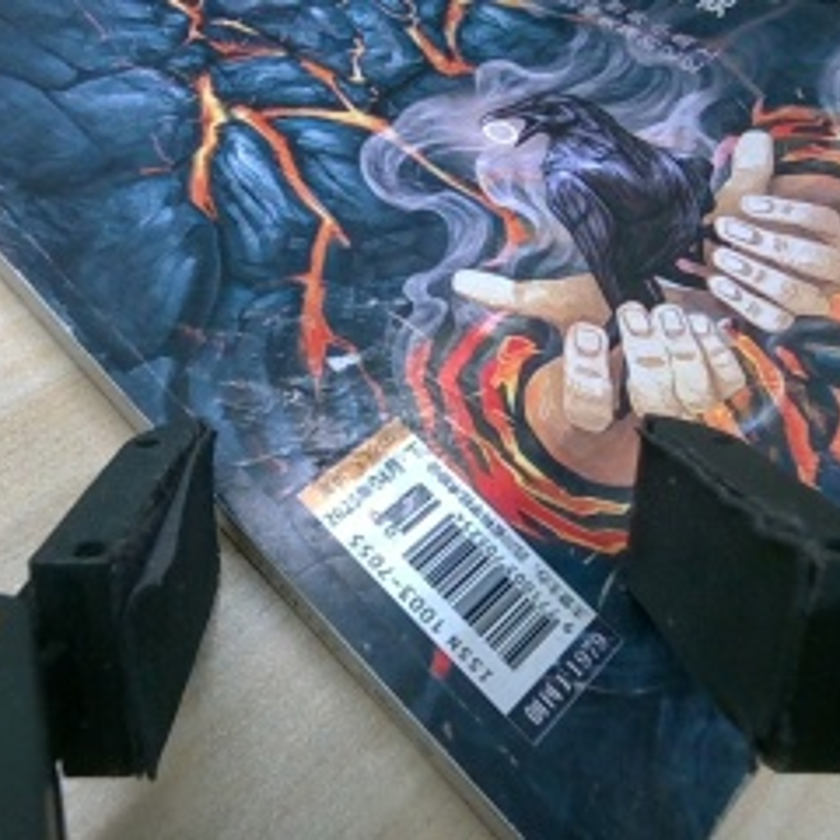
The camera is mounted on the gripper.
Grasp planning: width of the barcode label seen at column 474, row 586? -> Somewhere near 1.6 cm.
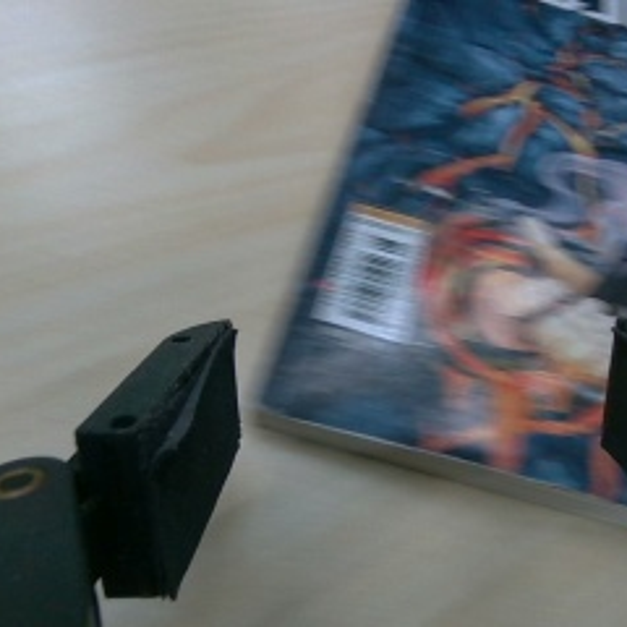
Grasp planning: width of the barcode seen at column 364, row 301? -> Somewhere near 2.3 cm.
